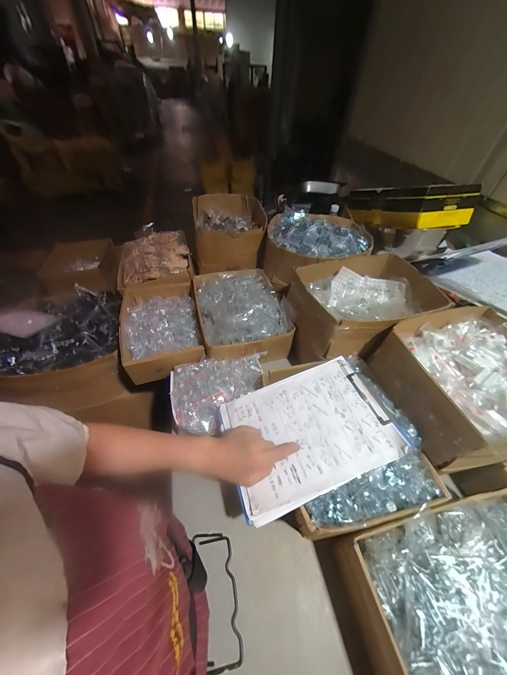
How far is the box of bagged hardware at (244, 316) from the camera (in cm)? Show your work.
Opposite edges: (198, 320), (291, 321)
True span ~ 29.4 cm
Span in pixels = sqrt((291 - 198)**2 + (321 - 320)**2) = 93 px
Focal length ~ 240 px
Depth = focal length * true span / span in pixels = 240 * 29.4 / 93 = 75.9 cm
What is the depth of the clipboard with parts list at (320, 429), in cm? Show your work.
Opposite edges: (246, 519), (406, 439)
True span ~ 34.7 cm
Span in pixels = sqrt((406 - 246)**2 + (519 - 439)**2) = 179 px
Depth = focal length * true span / span in pixels = 240 * 34.7 / 179 = 46.5 cm
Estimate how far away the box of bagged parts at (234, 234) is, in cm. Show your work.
Opposite edges: (229, 194), (229, 271)
True span ~ 29.2 cm
Span in pixels = 271 - 194 = 77 px
Depth = focal length * true span / span in pixels = 240 * 29.2 / 77 = 91.0 cm
